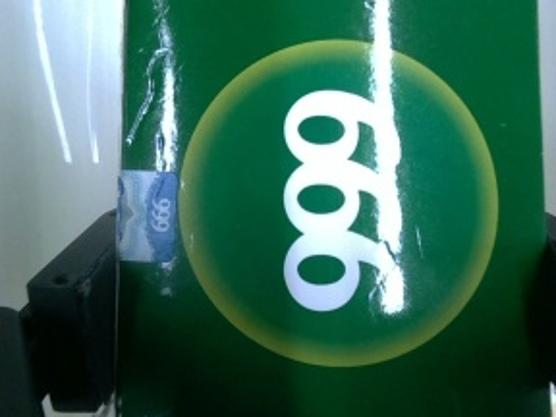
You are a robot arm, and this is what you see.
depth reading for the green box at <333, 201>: 61 mm.
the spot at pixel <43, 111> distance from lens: 217 mm.
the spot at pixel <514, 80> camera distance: 64 mm.
